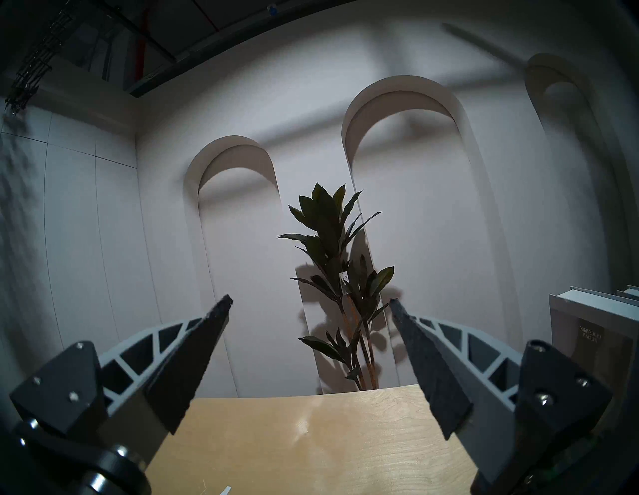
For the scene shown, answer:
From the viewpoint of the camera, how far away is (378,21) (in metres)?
1.479

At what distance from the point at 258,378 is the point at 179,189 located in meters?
1.613

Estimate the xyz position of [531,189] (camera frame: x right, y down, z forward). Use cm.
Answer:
(130.1, -33.6, 124.2)

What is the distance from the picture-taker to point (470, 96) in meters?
1.334

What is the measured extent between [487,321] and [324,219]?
4.226 feet

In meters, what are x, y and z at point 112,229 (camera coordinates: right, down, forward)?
(-1.458, -0.117, 1.594)

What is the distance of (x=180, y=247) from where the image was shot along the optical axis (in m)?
1.811

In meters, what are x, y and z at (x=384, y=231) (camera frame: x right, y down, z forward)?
(0.490, -0.101, 1.649)

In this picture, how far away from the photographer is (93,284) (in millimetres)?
1366

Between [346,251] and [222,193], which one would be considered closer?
[346,251]

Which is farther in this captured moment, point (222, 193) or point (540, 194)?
point (222, 193)

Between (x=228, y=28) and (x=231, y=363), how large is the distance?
2.806 m

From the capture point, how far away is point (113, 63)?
2.515m

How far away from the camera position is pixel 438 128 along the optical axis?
5.109 feet

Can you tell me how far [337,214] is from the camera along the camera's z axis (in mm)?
1261

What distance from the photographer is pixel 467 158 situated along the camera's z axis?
151.0cm

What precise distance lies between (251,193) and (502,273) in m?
1.841

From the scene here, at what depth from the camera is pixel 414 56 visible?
1420 millimetres

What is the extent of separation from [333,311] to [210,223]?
1.236 metres

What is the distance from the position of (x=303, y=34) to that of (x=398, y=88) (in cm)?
83.0

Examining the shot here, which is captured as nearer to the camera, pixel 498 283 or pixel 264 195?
pixel 498 283
